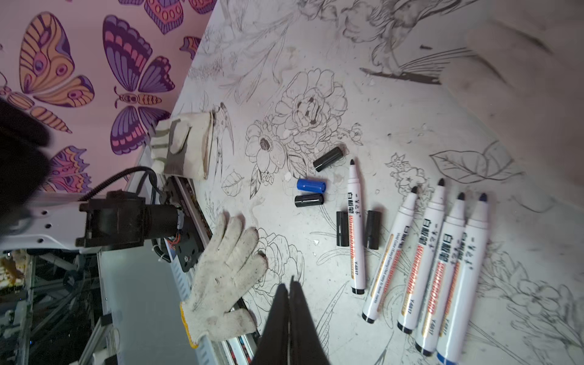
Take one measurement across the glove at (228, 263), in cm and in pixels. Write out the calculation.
Real span ≈ 18.9 cm
Edge pixels: (213, 340), (238, 215)
Span in the image = √((238 − 213)² + (340 − 215)²) = 127 px
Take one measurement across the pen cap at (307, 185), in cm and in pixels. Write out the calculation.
Real span ≈ 3.6 cm
Edge pixels: (296, 184), (326, 187)
Span in the image = √((326 − 296)² + (187 − 184)²) = 30 px
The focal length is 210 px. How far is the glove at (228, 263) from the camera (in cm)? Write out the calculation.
Distance from the camera = focal length × real span ÷ span in the image = 210 × 18.9 ÷ 127 = 31.3 cm
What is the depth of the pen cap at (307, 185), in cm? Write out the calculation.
Distance from the camera = focal length × real span ÷ span in the image = 210 × 3.6 ÷ 30 = 25.2 cm
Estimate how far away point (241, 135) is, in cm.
34.9
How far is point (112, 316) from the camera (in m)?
0.63
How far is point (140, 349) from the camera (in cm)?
48.9
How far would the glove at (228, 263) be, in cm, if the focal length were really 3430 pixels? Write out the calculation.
Distance from the camera = focal length × real span ÷ span in the image = 3430 × 18.9 ÷ 127 = 510.4 cm
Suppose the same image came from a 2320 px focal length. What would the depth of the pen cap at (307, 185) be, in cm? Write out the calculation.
Distance from the camera = focal length × real span ÷ span in the image = 2320 × 3.6 ÷ 30 = 278.4 cm
